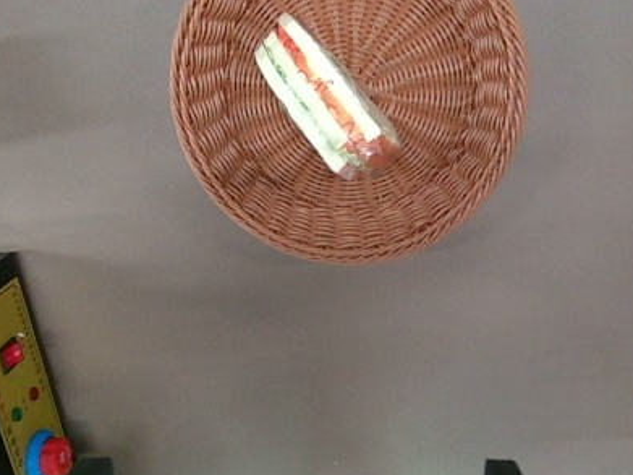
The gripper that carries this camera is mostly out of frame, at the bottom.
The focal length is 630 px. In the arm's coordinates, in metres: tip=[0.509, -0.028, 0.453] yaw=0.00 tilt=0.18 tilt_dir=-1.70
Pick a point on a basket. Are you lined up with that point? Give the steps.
Basket: pixel (235, 162)
Going straight down, the gripper lands at: (345, 160)
Error right in the picture ≈ -0.098 m
Error up in the picture ≈ 0.003 m
Picture right, in the arm's axes = (cos(yaw), sin(yaw)) = (cos(0.00), sin(0.00)) = (1.000, 0.000)
Picture up, in the arm's axes = (-sin(yaw), cos(yaw)) = (0.000, 1.000)
Move = error right × picture right + error up × picture up = -0.098 × (1.000, 0.000) + 0.003 × (0.000, 1.000) = (-0.098, 0.003) m
Target = tip + move = (0.509, -0.028) + (-0.098, 0.003) = (0.411, -0.025) m
Distance to move = √((-0.098)² + 0.003²) = 0.098 m
Lined up (within 0.02 m)? 0.098 ≥ 0.02, so no
